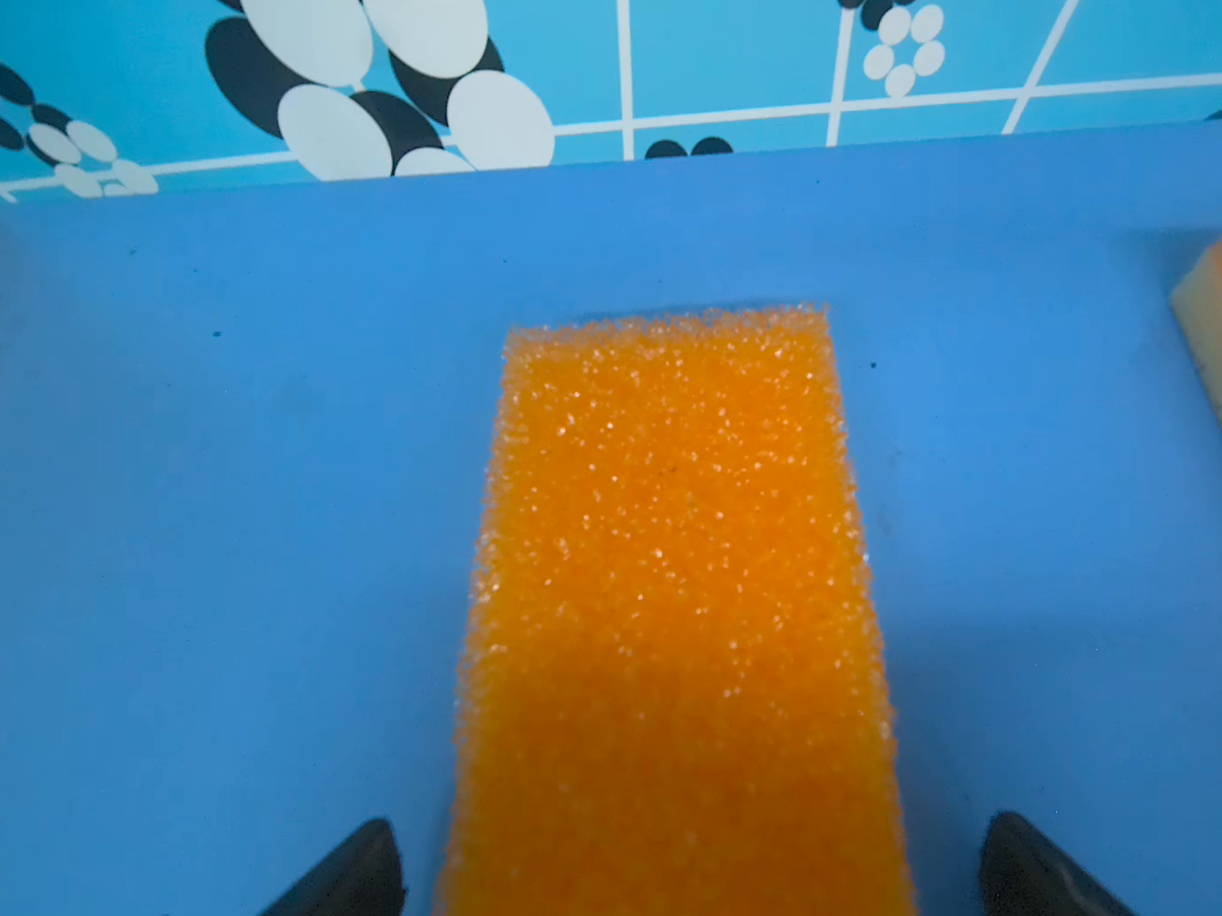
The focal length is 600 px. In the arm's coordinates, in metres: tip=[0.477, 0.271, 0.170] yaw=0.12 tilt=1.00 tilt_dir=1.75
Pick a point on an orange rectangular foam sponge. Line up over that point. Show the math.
Orange rectangular foam sponge: at (674, 882)
Where the gripper would land: (675, 854)
Error right in the image ~ 0.001 m
Error up in the image ~ -0.004 m
Image right, in the arm's axes = (cos(yaw), sin(yaw)) = (cos(0.12), sin(0.12)) = (0.993, 0.120)
Image up, in the arm's axes = (-sin(yaw), cos(yaw)) = (-0.120, 0.993)
Move = error right * image right + error up * image up = 0.001 * (0.993, 0.120) + (-0.004) * (-0.120, 0.993) = (0.001, -0.004) m
Target = tip + move = (0.477, 0.271) + (0.001, -0.004) = (0.478, 0.267) m
Length of the move = sqrt(0.001**2 + (-0.004)**2) = 0.004 m
Already lined up (within 0.02 m)? 0.004 < 0.02, so yes
